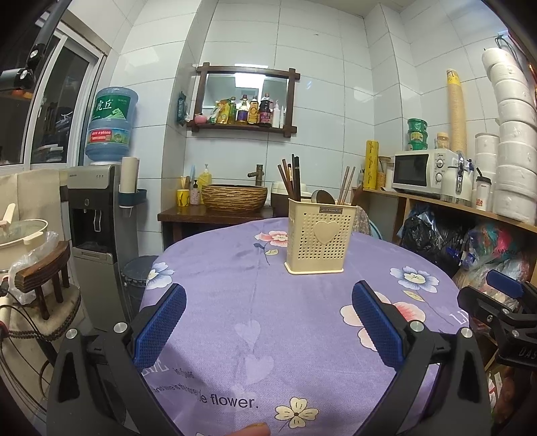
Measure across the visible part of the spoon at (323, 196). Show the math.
Actual span ≈ 4.5 cm
Endpoints: (311, 195), (333, 197)
Apparent span = √((333 − 311)² + (197 − 195)²) = 22 px
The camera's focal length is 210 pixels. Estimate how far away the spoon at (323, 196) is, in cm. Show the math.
Depth = focal length × actual span / apparent span = 210 × 4.5 / 22 = 43.0 cm
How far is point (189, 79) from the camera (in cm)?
107.9
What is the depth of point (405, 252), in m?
0.597
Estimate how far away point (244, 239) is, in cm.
63.4
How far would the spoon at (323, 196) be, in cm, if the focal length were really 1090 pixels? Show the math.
Depth = focal length × actual span / apparent span = 1090 × 4.5 / 22 = 223.0 cm
